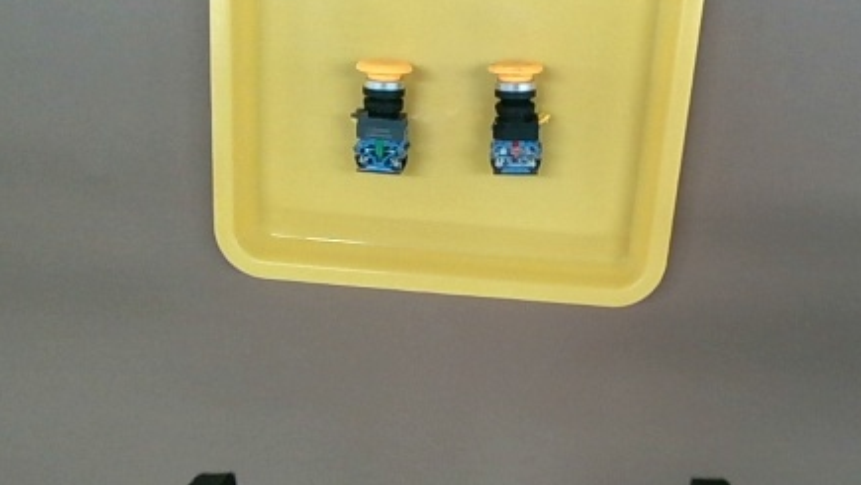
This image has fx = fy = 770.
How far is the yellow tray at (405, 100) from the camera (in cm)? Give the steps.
True size ≈ 33.2 cm
Edge pixels: (212, 84), (683, 125)
Size in the image = √((683 - 212)² + (125 - 84)²) = 473 px
Depth = focal length · true size / size in the image = 770 · 33.2 / 473 = 54.0 cm
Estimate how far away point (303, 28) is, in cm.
54.9
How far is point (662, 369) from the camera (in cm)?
61.9
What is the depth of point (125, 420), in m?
0.634
